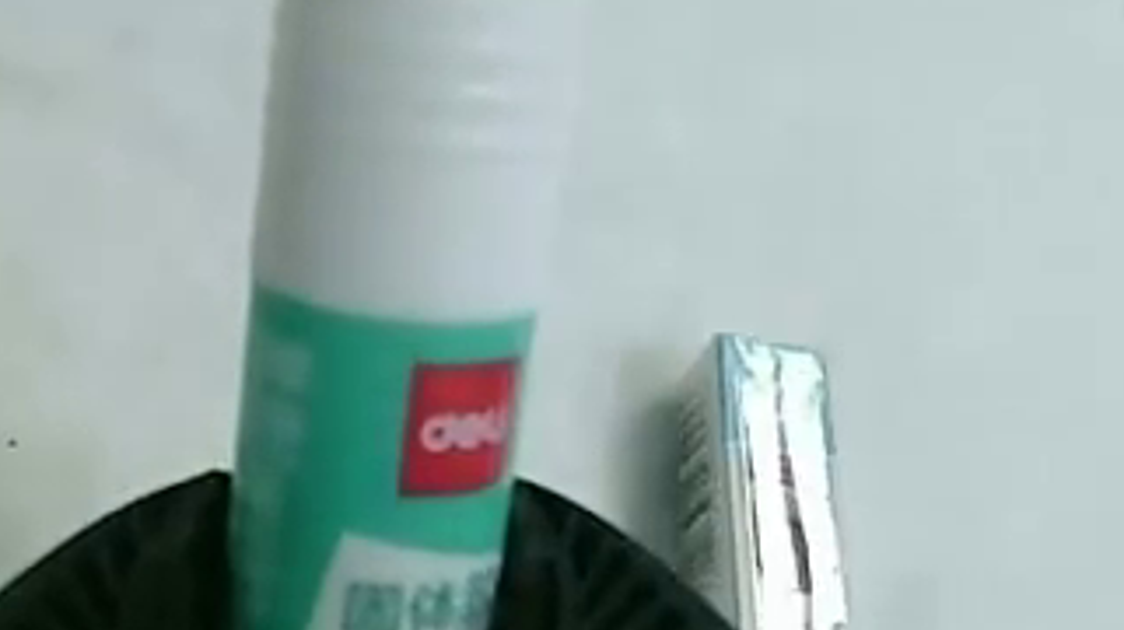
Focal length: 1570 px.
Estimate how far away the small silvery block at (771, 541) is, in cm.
20.0
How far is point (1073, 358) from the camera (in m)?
0.247
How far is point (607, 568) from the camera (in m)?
0.120
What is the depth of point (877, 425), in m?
0.230
